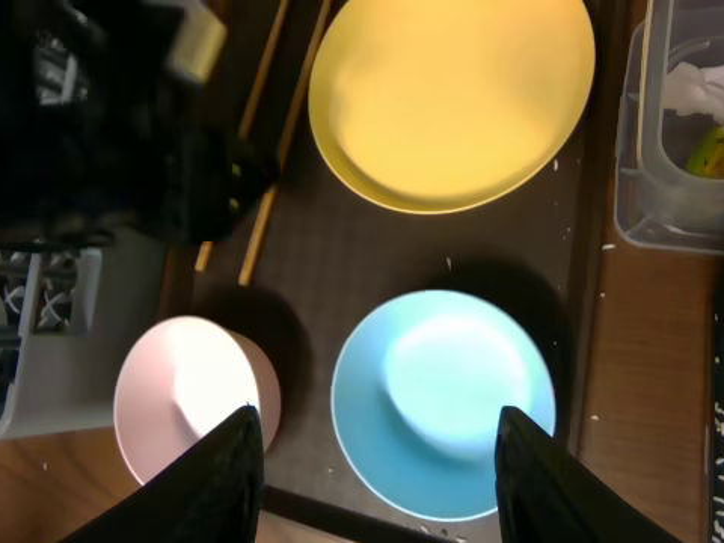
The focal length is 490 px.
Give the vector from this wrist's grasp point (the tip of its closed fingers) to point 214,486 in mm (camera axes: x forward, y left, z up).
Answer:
(-18, 25, 1)

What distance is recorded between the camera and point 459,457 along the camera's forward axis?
0.29 meters

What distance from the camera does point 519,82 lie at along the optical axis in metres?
0.31

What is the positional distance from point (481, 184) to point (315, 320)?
14.5cm

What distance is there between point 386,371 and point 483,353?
0.205 ft

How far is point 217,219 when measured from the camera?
0.29 m

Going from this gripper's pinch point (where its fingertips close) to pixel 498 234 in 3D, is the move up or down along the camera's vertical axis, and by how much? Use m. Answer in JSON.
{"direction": "up", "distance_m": 0.058}

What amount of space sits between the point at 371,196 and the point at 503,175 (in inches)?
3.36

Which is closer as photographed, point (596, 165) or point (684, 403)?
point (684, 403)

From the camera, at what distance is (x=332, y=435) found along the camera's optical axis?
330mm

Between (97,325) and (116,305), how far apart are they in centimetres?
2.0

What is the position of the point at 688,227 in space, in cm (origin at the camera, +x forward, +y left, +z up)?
(25.9, -17.7, 2.4)

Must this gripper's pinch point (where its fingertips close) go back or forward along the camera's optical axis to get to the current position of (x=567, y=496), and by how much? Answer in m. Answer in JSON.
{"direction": "back", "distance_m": 0.031}

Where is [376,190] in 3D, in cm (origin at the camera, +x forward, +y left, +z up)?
(33.2, -1.0, 5.5)

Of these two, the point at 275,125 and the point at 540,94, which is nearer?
the point at 540,94

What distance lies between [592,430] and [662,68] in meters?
0.19

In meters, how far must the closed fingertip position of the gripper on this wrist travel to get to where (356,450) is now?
0.21

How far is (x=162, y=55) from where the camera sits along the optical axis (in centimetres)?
24.3

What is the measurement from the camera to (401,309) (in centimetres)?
29.9

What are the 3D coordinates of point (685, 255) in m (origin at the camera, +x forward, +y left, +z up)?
(0.268, -0.181, 0.009)

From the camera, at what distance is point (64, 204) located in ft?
0.75

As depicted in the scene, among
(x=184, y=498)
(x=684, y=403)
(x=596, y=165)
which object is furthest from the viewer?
(x=596, y=165)

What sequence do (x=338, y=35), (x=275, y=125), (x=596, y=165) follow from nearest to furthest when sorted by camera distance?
1. (x=596, y=165)
2. (x=338, y=35)
3. (x=275, y=125)

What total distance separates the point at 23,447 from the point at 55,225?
316 millimetres

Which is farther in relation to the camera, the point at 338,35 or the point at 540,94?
the point at 338,35

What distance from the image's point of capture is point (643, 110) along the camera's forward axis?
19.5 cm

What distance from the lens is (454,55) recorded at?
32.6 cm
